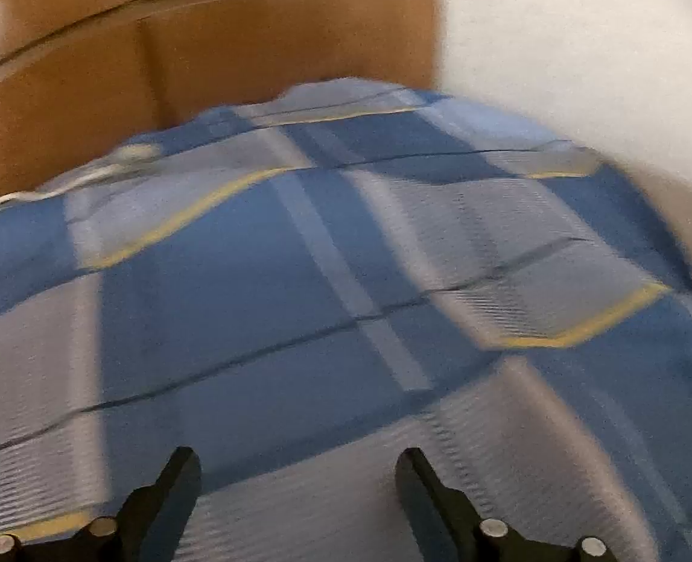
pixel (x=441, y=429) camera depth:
0.127 metres
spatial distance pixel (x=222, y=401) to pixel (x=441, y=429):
0.085 metres
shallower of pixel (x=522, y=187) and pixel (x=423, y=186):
pixel (x=423, y=186)
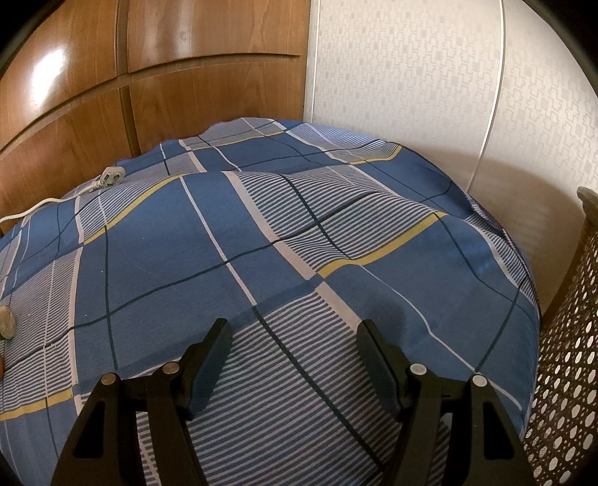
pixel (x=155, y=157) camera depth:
0.297 metres
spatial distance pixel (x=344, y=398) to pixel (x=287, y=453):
0.037 metres
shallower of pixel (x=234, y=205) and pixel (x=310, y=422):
pixel (x=310, y=422)
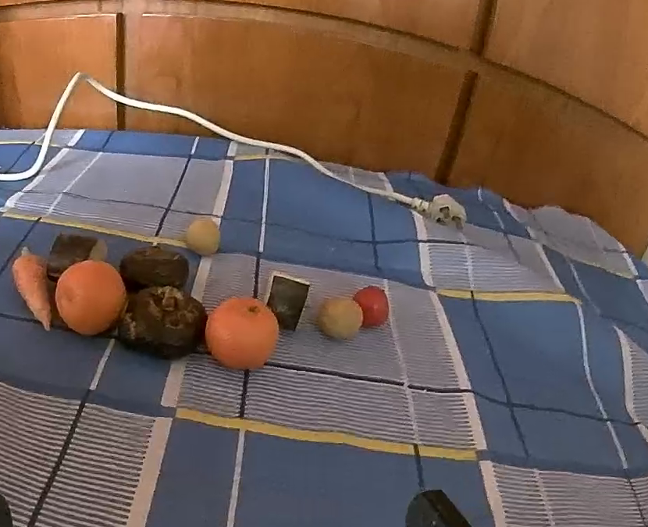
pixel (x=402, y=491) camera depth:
0.210 metres
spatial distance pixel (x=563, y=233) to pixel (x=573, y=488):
0.400 metres
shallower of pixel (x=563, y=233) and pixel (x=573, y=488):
pixel (x=573, y=488)
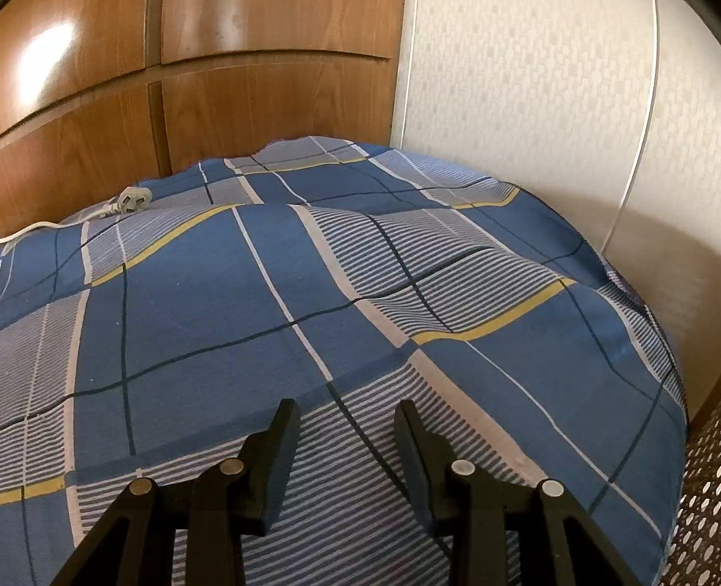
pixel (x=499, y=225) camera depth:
0.293 metres
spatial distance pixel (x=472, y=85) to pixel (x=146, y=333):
0.488 metres
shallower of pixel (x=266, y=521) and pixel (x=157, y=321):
pixel (x=266, y=521)
